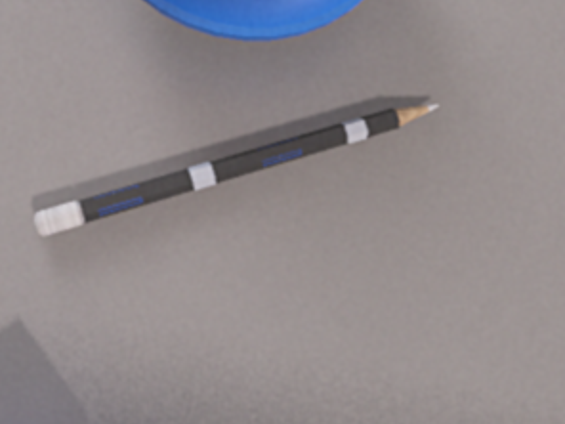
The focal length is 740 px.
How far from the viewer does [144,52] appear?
0.827 feet

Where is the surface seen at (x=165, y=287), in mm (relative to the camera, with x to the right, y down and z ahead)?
(-38, 24, 242)

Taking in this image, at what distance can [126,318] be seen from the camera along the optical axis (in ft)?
0.78

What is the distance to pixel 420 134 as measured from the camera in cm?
26.4

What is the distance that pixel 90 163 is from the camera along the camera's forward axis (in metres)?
0.24

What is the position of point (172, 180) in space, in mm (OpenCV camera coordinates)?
(-35, -10, 240)

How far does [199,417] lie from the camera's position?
0.780 feet

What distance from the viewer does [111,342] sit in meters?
0.24

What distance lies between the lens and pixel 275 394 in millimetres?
242

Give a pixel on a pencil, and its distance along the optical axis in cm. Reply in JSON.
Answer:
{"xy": [222, 169], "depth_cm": 24.3}

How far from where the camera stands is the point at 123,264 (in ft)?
0.79
